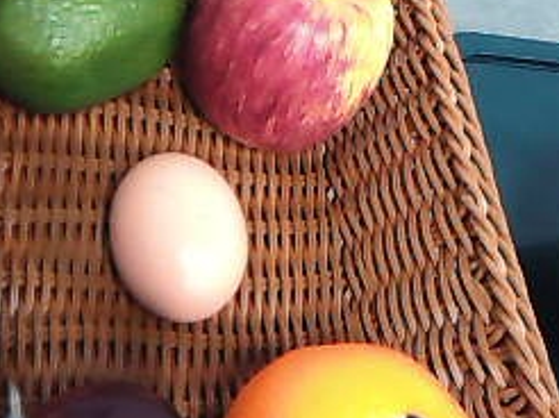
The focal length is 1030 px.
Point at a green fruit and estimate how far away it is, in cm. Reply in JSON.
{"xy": [80, 23], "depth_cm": 33.3}
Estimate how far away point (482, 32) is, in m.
0.49
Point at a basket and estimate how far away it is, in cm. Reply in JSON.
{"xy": [378, 228], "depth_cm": 37.2}
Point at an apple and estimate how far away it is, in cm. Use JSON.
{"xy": [291, 28], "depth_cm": 33.7}
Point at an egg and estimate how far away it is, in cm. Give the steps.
Location: (176, 226)
Edges: (178, 153), (178, 321)
Apparent size = 321 − 153 = 168 px
True size ≈ 5.7 cm
Depth = focal length × true size ÷ apparent size = 1030 × 5.7 ÷ 168 = 34.9 cm
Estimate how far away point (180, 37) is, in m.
0.37
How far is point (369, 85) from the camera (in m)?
0.36
